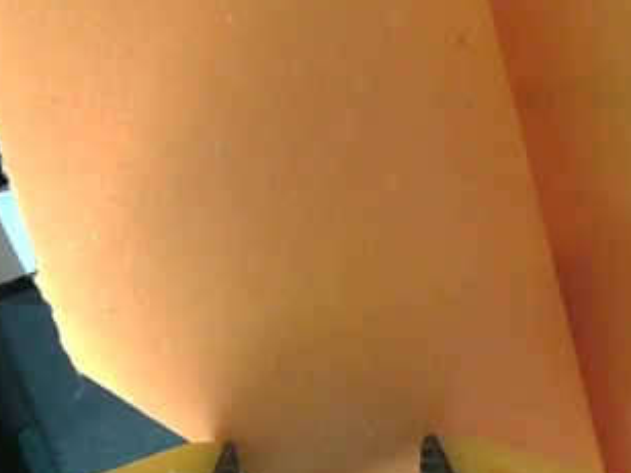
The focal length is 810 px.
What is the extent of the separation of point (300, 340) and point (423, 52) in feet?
0.119

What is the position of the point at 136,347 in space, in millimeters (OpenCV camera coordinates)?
(-21, 13, 98)

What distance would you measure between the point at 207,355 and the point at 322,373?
1.4cm

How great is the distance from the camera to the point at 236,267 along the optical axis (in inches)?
3.63

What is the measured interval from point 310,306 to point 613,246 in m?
0.040

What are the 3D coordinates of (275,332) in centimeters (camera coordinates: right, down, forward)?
(-0.5, 1.1, 9.5)

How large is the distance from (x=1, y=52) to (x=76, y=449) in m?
0.070

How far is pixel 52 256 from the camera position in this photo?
9.5 centimetres

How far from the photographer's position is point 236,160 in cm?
8.8

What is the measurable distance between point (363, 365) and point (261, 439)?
16 mm

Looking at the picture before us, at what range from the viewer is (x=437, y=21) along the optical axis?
93mm

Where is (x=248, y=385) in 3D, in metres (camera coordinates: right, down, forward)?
(-0.008, 0.018, 0.097)

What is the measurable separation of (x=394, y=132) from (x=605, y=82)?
28 mm

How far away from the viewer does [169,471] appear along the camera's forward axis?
0.082m

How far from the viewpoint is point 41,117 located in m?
0.090

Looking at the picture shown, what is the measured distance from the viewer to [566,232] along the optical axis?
109 mm

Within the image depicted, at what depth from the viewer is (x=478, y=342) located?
0.101 metres

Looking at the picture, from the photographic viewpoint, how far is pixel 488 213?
3.94 inches
